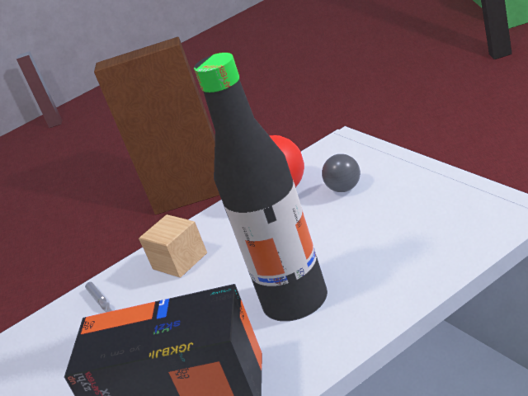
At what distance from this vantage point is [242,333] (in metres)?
0.602

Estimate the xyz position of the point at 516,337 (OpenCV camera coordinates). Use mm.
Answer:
(266, 147, 844)

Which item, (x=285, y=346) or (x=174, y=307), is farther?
(x=285, y=346)

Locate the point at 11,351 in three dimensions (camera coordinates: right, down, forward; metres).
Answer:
(-0.240, 0.146, 0.761)

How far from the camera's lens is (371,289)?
68.7cm

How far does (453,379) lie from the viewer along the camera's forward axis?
875mm

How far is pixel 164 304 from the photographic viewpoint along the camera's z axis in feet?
2.038

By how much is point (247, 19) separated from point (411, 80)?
148.2 cm

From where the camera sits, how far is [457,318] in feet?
3.043

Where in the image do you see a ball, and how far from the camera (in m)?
(341,172), 0.804 m

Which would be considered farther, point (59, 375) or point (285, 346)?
point (59, 375)

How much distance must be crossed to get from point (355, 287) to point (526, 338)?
0.801 ft

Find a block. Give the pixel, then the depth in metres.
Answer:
[173,245], 0.769 metres

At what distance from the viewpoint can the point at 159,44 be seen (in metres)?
2.603

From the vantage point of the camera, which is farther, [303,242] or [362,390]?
[362,390]

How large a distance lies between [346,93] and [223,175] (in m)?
2.692

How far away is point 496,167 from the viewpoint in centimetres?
250.1

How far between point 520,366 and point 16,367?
52.2cm

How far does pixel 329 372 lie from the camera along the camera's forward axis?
0.618 meters
